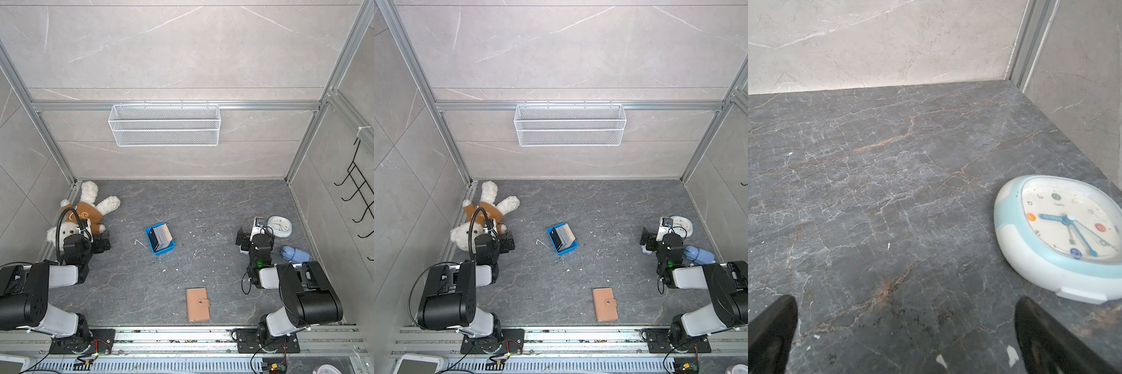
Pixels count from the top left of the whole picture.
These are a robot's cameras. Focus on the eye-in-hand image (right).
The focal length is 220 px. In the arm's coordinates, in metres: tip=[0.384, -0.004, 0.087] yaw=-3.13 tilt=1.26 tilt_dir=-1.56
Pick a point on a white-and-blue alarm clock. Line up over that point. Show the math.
White-and-blue alarm clock: at (1067, 227)
Going straight down, the gripper lands at: (903, 348)
Offset right in the picture ≈ 0.128 m
Offset up in the picture ≈ 0.067 m
Picture right, in the arm's axes = (cos(yaw), sin(yaw)) = (cos(-3.13), sin(-3.13)) = (-1.000, -0.012)
Picture up, in the arm's axes = (-sin(yaw), cos(yaw)) = (0.012, -1.000)
Move = offset right * picture right + offset up * picture up = 0.128 * (-1.000, -0.012) + 0.067 * (0.012, -1.000) = (-0.127, -0.069) m
Target = tip + move = (0.384, -0.004) + (-0.127, -0.069) = (0.257, -0.073) m
Distance to move = sqrt((-0.127)^2 + (-0.069)^2) = 0.145 m
Lined up already (within 0.02 m)? 0.145 >= 0.02, so no
